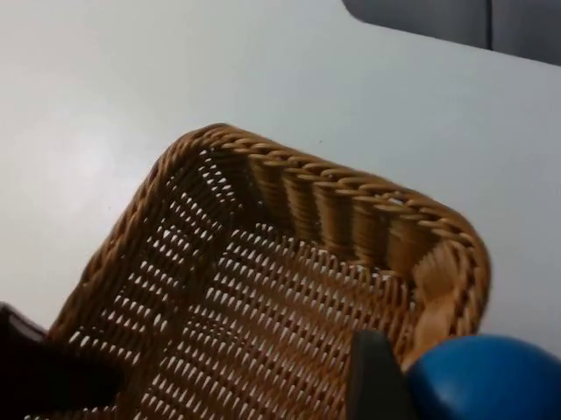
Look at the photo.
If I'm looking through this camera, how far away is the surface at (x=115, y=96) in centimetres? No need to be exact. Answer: 59 cm.
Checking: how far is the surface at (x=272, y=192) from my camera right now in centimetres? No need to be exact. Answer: 35 cm.
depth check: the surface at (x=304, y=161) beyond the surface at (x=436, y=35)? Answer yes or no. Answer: No.
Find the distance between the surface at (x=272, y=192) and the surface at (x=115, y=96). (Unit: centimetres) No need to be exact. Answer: 32 cm.
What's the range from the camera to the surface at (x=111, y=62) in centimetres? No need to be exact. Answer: 61 cm.
